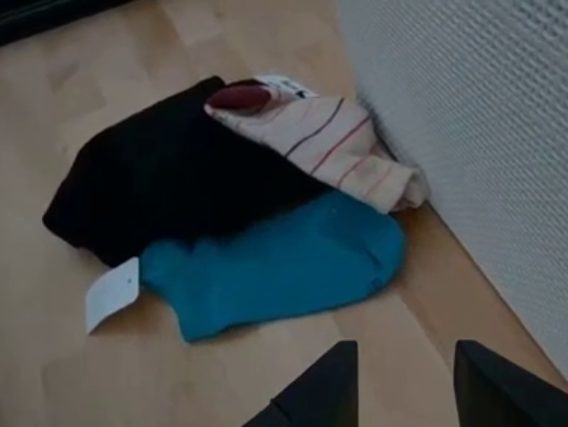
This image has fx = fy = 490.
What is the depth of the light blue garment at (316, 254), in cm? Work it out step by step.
Physical span ≈ 15.7 cm
Edges: (165, 298), (399, 230)
Span in the image = √((399 − 165)² + (298 − 230)²) = 244 px
Distance = focal length × physical span / span in the image = 490 × 15.7 / 244 = 31.5 cm
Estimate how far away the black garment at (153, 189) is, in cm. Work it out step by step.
Physical span ≈ 14.6 cm
Edges: (58, 235), (252, 142)
Span in the image = √((252 − 58)² + (235 − 142)²) = 215 px
Distance = focal length × physical span / span in the image = 490 × 14.6 / 215 = 33.3 cm
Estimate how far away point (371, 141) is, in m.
0.334
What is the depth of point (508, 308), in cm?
29.5
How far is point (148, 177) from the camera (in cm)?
31.9
